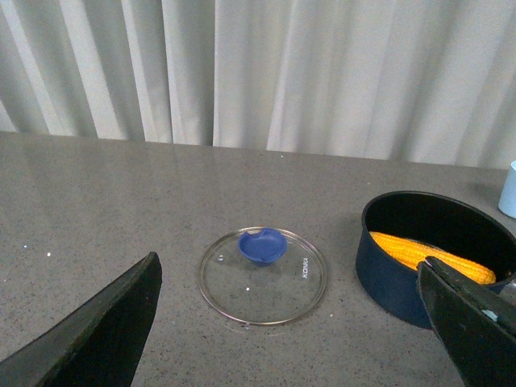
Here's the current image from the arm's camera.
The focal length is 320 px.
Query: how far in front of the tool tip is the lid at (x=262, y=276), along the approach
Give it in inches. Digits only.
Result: 9.2
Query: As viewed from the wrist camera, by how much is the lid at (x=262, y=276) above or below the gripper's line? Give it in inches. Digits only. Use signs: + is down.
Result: 9.0
